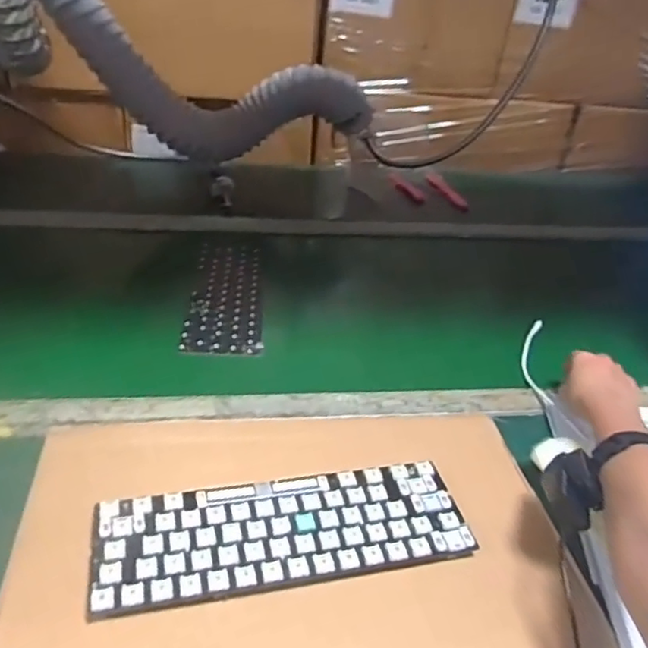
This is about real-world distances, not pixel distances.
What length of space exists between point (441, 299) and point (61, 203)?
2.577ft

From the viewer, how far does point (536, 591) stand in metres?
0.447

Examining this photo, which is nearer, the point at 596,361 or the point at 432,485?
the point at 432,485

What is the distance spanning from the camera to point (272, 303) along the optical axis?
50.07 inches

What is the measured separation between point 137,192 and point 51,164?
6.56 inches

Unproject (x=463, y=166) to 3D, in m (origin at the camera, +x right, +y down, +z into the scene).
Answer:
(0.357, -0.401, 1.557)

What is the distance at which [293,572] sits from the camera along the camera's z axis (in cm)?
43.6

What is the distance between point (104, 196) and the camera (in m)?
1.253

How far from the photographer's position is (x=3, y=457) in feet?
1.713

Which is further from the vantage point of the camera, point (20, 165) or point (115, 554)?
point (20, 165)

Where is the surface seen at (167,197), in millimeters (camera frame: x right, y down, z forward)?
(-323, -261, 1261)

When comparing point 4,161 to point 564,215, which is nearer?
point 4,161

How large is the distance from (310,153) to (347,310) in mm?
337

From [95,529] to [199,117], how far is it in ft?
2.390

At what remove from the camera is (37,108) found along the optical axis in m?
1.123

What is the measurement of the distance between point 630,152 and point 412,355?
2.177ft

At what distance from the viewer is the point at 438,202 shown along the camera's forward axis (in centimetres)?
112.5

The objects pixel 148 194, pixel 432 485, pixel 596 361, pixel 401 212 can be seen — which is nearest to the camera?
pixel 432 485

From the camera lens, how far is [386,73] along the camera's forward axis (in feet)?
4.135

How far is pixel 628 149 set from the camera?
1.327m

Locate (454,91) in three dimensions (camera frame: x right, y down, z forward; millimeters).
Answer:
(281, -503, 1321)

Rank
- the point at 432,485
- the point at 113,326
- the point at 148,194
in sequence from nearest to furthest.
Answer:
the point at 432,485
the point at 113,326
the point at 148,194
